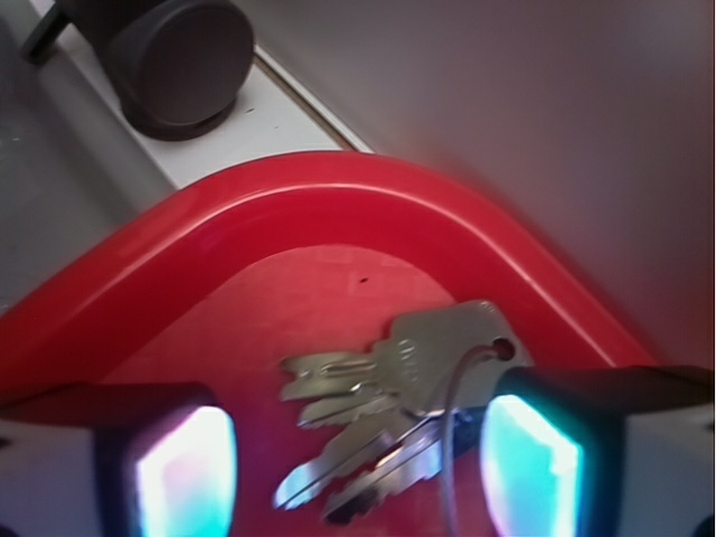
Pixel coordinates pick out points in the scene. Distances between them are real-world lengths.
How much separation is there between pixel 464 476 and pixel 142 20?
119 millimetres

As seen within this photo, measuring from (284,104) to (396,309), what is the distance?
0.07 metres

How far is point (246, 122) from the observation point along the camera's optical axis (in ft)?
0.36

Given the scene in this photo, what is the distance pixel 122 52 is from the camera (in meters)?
0.08

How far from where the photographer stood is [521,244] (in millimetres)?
84

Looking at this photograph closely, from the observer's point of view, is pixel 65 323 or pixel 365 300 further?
pixel 365 300

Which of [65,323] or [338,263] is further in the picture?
[338,263]

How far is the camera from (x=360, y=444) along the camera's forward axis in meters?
0.08

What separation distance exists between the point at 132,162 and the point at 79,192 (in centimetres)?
7.1

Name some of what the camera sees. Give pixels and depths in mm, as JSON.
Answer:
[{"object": "silver keys", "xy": [392, 408], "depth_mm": 79}]

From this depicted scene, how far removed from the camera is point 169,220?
74 millimetres

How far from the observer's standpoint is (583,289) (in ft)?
0.28

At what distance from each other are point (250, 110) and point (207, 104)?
18 millimetres

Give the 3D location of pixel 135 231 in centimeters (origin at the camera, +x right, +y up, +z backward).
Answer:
(-4.1, 0.9, -7.2)

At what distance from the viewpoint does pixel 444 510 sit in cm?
7.6

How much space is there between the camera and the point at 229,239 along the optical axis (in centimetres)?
8.2

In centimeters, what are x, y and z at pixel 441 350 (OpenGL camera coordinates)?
(2.3, -1.7, -8.3)
